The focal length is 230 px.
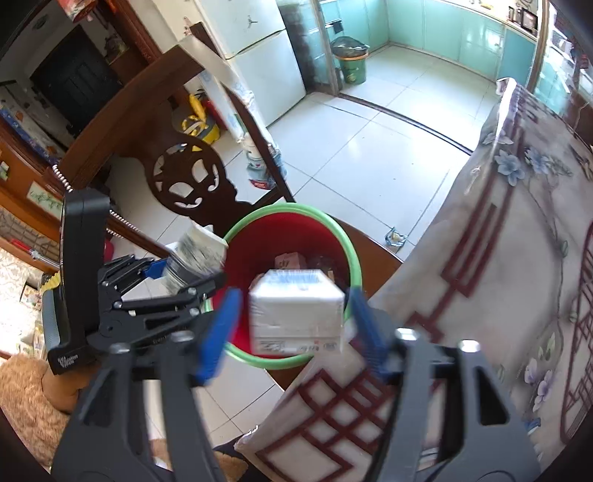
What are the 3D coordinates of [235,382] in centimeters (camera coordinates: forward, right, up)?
(85.9, -27.6, -68.9)

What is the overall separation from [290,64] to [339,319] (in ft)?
5.474

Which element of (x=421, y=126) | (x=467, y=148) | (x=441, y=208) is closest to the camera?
(x=441, y=208)

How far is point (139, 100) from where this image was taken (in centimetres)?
29.3

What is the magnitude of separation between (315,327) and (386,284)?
0.162 meters

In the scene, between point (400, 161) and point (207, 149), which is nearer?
point (207, 149)

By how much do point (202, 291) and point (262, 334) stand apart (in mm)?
97

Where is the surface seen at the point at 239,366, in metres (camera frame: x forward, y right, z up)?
(0.888, -0.251, -0.608)

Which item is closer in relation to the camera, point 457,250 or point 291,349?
point 291,349

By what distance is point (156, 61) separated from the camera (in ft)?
0.880

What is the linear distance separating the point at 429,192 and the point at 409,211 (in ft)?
0.555

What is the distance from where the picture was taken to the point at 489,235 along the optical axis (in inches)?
7.37

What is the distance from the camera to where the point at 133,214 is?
156.7 centimetres

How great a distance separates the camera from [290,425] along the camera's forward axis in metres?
0.163

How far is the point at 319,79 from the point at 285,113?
403mm

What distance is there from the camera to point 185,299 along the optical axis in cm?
15.1

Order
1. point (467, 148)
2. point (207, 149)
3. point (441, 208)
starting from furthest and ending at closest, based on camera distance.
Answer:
point (467, 148), point (207, 149), point (441, 208)

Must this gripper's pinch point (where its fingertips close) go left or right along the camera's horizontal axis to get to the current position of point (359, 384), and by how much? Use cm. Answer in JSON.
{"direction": "right", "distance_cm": 5.8}

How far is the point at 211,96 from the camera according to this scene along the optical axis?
1.342 feet

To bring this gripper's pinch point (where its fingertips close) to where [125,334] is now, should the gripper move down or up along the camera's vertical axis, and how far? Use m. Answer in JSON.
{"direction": "down", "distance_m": 0.023}

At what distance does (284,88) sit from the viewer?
4.493 feet

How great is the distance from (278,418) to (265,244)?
0.313 m

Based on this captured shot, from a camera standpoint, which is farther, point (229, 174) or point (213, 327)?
point (229, 174)

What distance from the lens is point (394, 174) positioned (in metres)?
1.089

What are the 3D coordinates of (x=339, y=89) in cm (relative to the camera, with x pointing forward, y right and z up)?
(149.0, 34.3, 110.8)

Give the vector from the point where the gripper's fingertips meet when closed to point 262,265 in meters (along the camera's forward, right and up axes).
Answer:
(0.344, -0.070, -0.032)

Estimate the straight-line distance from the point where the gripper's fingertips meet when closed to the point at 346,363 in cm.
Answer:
11.2
